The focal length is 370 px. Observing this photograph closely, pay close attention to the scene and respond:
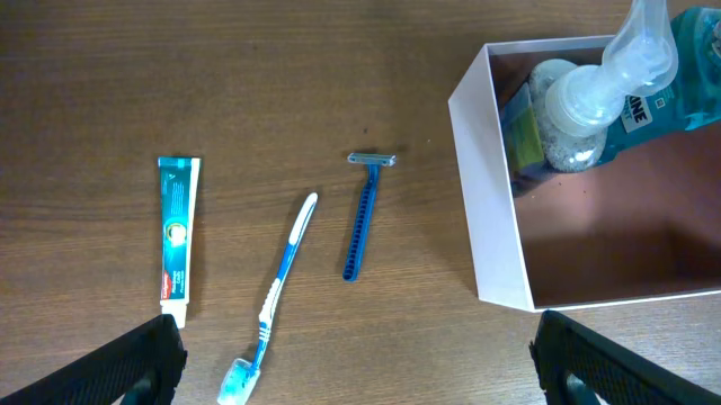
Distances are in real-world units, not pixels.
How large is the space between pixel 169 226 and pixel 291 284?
111 mm

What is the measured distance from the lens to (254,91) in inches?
13.60

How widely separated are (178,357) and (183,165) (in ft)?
0.858

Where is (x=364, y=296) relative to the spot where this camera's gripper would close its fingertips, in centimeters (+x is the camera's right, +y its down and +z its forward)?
(0.3, 4.7, 22.2)

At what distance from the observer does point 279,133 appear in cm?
33.9

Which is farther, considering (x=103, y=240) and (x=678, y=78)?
(x=103, y=240)

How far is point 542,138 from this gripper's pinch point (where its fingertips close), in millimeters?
209

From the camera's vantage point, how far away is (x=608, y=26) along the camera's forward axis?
1.245 ft

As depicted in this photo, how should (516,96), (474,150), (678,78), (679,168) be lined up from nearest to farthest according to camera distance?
(678,78), (516,96), (474,150), (679,168)

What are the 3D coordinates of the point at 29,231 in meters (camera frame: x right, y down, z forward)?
(-0.286, 0.024, 0.311)

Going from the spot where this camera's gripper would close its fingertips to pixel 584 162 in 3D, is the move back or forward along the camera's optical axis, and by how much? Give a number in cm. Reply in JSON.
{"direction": "forward", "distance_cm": 14.7}

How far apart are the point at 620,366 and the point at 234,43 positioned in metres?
0.382

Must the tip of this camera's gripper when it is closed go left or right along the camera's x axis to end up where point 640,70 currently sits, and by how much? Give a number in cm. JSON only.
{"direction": "right", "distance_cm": 14.2}

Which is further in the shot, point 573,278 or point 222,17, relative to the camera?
point 222,17

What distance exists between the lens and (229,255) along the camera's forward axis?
317mm

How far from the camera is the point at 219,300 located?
0.310 meters

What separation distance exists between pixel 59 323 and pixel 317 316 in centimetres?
21.3

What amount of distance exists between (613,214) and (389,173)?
0.215 m

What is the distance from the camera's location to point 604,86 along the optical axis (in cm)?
20.2

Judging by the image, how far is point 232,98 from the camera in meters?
0.343

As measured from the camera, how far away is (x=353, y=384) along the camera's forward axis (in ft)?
0.998

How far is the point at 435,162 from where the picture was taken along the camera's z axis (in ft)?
1.124

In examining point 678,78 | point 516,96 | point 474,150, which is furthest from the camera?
point 474,150

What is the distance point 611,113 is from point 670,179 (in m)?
0.186

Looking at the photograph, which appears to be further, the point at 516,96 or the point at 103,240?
the point at 103,240

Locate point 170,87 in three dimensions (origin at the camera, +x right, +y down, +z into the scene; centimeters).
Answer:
(-18.0, -11.0, 34.2)

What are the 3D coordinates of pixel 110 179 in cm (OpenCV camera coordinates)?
(-22.4, -2.1, 32.3)
